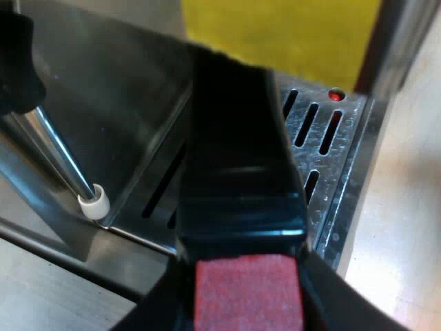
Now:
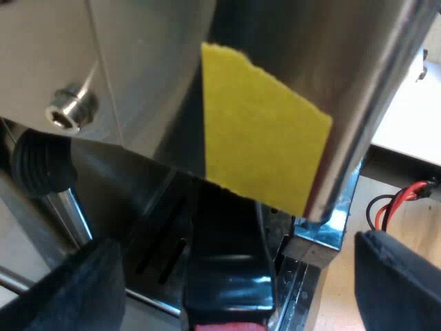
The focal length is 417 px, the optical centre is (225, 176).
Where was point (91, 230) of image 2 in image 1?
[82, 167]
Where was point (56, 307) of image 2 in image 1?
on the gripper
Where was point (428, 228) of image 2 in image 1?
out of view
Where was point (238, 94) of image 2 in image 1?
out of view
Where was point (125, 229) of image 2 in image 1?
[128, 169]
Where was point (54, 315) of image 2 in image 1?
on the gripper
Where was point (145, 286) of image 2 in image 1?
[153, 231]
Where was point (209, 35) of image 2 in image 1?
out of view
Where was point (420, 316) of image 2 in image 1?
on the gripper
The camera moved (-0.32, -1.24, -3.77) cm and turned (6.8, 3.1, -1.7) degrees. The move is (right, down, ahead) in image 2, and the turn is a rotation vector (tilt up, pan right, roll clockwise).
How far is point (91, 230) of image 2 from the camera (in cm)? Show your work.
Match in image 1: (82, 167)
Lens distortion: small
With the camera's turn undone = (82, 167) rotated by (-6.8, -3.1, 1.7) degrees = (55, 212)
Parallax in x = 55 − 91 = -36 px
Pixels from centre = 55 − 225 = -170 px
Depth = (focal length × move right − pixels from centre × move ahead) ÷ parallax = (417 × (-0.32) − (-170) × (-3.77)) ÷ (-36) = (-133.44 − 640.9) ÷ (-36) = -774.34 ÷ (-36) = 21.5 cm
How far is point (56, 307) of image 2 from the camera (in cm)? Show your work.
Match in image 1: it moves with the camera, so can't triangulate
Depth ≈ 8.3 cm
